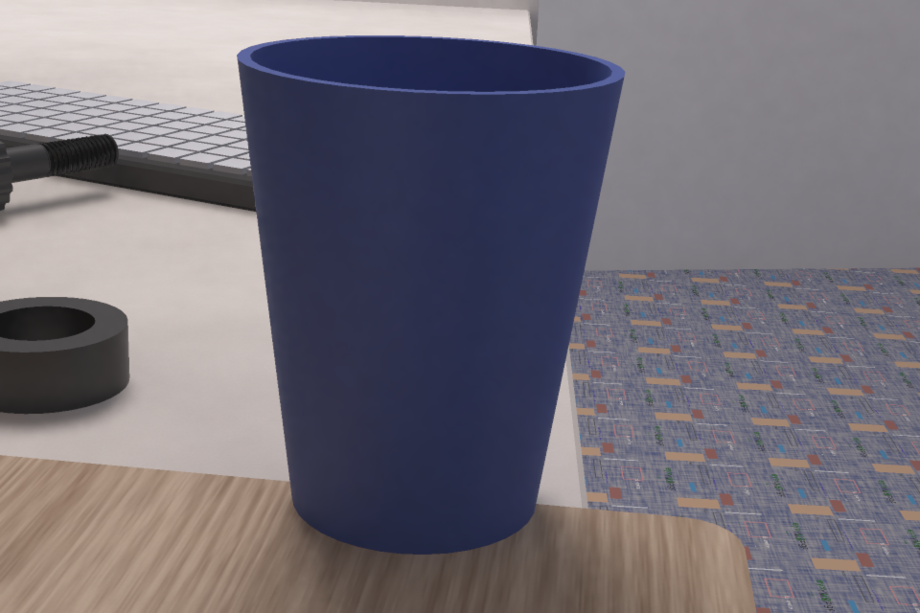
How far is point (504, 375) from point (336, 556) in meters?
0.059

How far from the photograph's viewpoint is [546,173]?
0.295 metres

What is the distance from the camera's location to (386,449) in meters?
0.315

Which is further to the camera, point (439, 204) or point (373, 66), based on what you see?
point (373, 66)

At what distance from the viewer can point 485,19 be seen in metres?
1.404

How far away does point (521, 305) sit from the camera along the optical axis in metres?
0.306

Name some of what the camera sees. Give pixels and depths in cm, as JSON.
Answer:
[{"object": "cup", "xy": [423, 271], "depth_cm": 29.5}]

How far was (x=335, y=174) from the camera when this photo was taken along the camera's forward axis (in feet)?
0.953

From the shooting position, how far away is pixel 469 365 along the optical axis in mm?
307

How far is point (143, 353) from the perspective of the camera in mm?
448

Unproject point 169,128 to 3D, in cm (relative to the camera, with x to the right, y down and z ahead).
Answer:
(-15.1, -9.2, 71.3)

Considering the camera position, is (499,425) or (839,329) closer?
(499,425)

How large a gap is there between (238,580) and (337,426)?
0.135ft

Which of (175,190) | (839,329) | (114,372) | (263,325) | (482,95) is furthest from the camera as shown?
(839,329)

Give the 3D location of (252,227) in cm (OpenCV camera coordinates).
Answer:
(-9.1, -3.5, 60.2)

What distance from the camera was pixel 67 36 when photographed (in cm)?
114.1

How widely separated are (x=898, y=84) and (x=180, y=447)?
12.437 feet

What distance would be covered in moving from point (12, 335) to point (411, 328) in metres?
0.181
